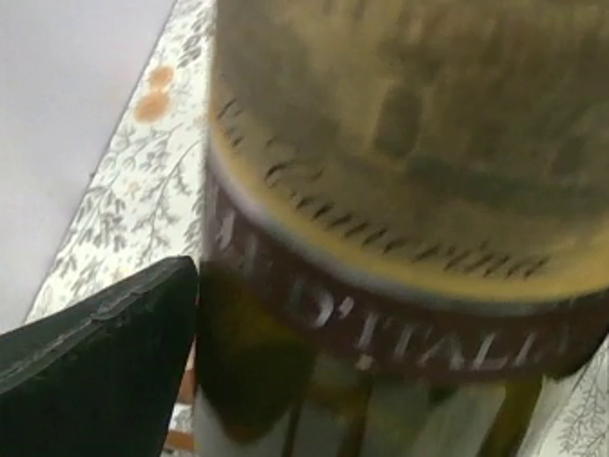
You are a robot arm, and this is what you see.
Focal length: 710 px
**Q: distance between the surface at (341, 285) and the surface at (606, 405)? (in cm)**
roughly 46.0 centimeters

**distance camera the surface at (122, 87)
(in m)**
roughly 0.762 meters

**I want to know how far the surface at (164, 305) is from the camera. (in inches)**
roughly 5.4 inches

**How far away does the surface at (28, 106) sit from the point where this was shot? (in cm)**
roughly 64.7 centimeters

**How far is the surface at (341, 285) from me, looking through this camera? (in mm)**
roughly 87 millimeters

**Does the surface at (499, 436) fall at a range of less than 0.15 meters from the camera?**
yep

